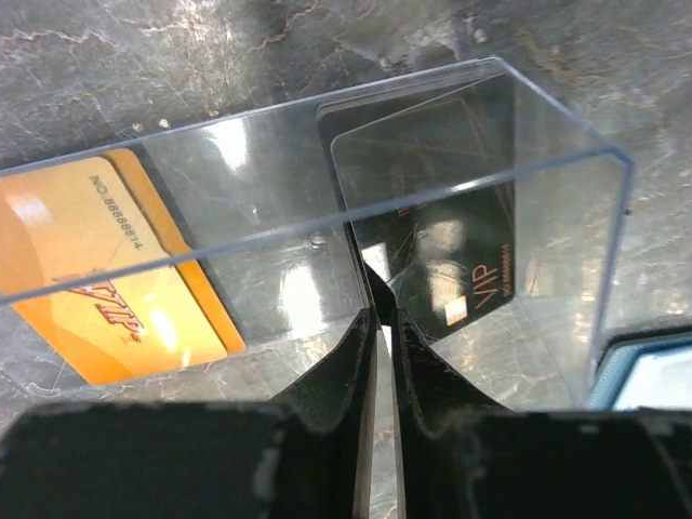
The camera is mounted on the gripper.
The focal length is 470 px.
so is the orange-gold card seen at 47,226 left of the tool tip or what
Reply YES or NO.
YES

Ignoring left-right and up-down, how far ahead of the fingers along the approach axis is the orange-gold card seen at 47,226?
Approx. 0.016 m

